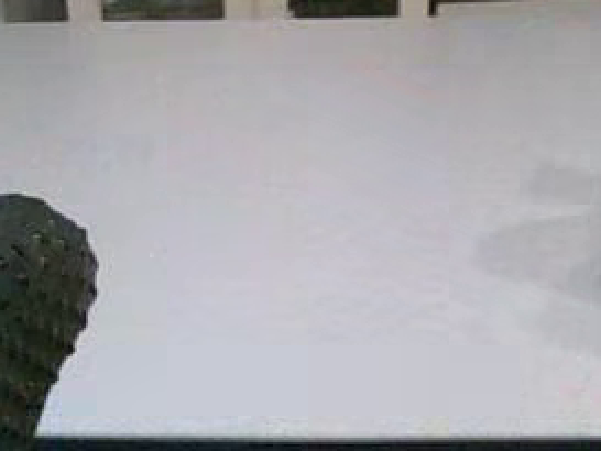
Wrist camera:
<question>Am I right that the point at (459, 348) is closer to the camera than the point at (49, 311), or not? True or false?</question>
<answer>False</answer>
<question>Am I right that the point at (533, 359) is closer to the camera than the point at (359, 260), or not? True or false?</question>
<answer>True</answer>
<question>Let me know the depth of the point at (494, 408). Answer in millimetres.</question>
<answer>From the viewpoint of this photo, the point at (494, 408) is 303 millimeters away.</answer>
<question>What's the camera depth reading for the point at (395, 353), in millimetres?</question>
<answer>The z-distance from the camera to the point at (395, 353) is 334 millimeters.</answer>
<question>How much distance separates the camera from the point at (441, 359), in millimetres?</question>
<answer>From where the picture was taken, the point at (441, 359) is about 329 millimeters away.</answer>
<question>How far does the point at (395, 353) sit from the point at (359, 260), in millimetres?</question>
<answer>Between the point at (359, 260) and the point at (395, 353), the distance is 73 millimeters.</answer>
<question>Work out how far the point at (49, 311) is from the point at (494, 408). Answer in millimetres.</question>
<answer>The vector from the point at (49, 311) to the point at (494, 408) has a length of 235 millimeters.</answer>
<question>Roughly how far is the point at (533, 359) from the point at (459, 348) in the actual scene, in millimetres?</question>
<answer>Measured in 3D, the distance from the point at (533, 359) to the point at (459, 348) is 27 millimeters.</answer>
